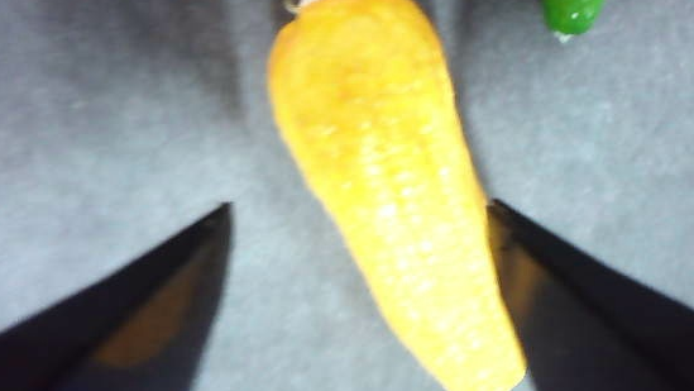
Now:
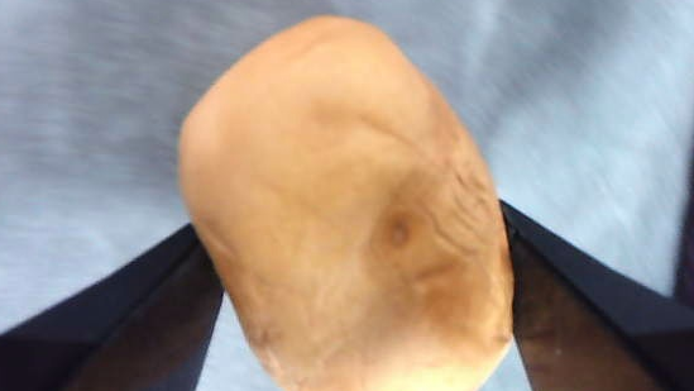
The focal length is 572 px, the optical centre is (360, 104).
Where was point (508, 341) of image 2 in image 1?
moved
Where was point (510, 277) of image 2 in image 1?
on the gripper
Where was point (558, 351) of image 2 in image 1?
on the gripper
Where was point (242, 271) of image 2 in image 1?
moved
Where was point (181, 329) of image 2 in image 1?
on the gripper
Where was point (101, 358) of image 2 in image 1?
on the gripper
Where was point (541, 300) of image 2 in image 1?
on the gripper
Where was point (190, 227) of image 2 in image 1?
on the gripper
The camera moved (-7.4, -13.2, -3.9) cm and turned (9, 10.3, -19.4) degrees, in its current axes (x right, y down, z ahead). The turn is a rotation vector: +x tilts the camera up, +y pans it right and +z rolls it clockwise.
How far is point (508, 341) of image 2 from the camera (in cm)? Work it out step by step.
Same point in image 1: it moved, so can't triangulate
Estimated depth: about 10.4 cm
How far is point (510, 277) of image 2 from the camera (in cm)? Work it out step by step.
Same point in image 1: it moves with the camera, so can't triangulate
Estimated depth: about 10.7 cm
